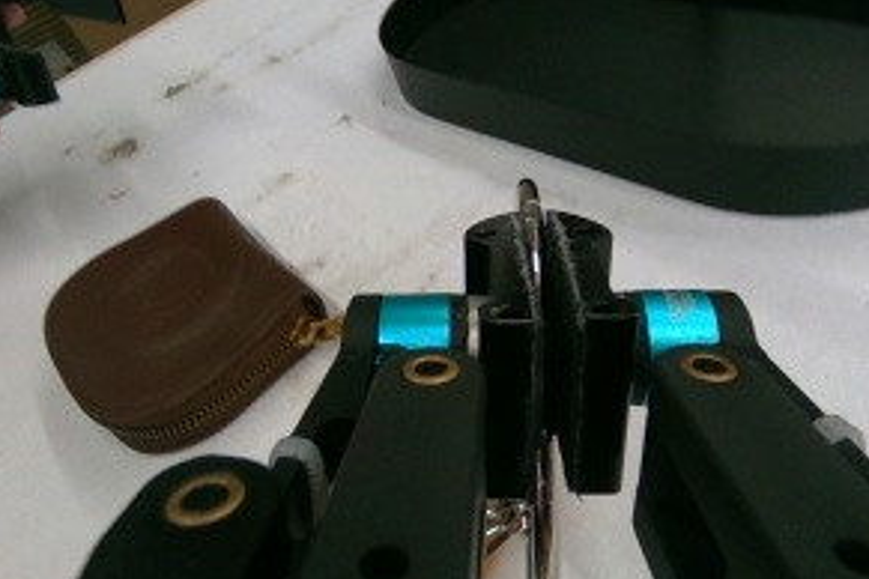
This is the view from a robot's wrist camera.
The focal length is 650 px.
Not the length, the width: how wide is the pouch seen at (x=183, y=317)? 82 mm
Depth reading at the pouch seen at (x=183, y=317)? 230 mm
